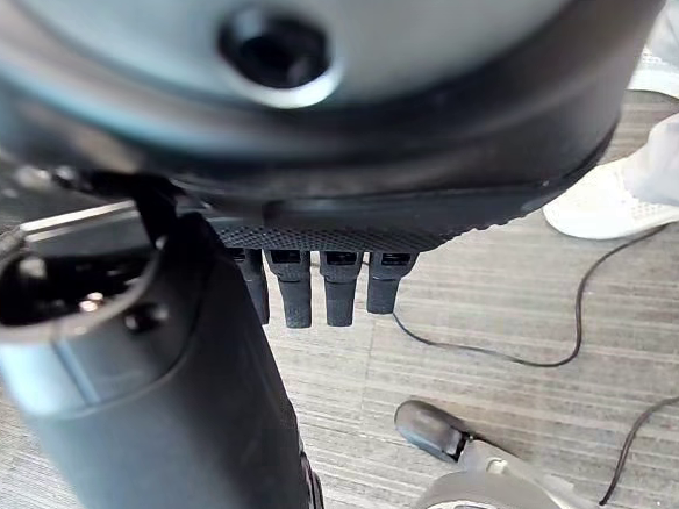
The camera is separated from the point at <302, 206> by 67 millimeters.
The distance between the lens and the point at <591, 155> is 70 millimeters.
Between the point at <261, 198> and the point at <66, 503>, the more distant from the lens is the point at <66, 503>.
The z-distance from the camera to the point at <94, 158> is 50 millimeters.
Measured from the camera, the closer of the point at <109, 305> and the point at <528, 302> is the point at <109, 305>.
